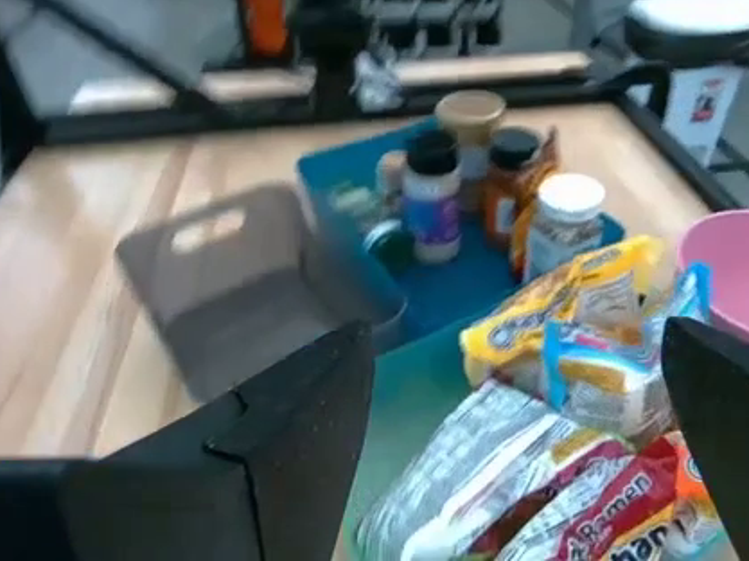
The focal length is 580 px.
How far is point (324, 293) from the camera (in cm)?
48.1
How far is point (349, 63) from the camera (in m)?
0.70
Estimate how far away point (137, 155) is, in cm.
66.3
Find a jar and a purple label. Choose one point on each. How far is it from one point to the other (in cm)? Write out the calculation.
Jar: at (563, 236), depth: about 41.6 cm
Purple label: at (428, 216), depth: about 48.4 cm
Offset across the image: about 10.1 cm
Depth offset = 48.4 - 41.6 = 6.8 cm
Total distance = sqrt(offset across the image^2 + depth offset^2) = sqrt(10.1^2 + 6.8^2) = 12.2 cm
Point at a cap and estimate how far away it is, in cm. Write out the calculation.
Position in the image: (572, 193)
Edge pixels: (539, 197), (604, 197)
Span in pixels = 604 - 539 = 65 px
Physical span: about 4.5 cm
Distance from the camera = focal length * physical span / span in pixels = 580 * 4.5 / 65 = 40.2 cm
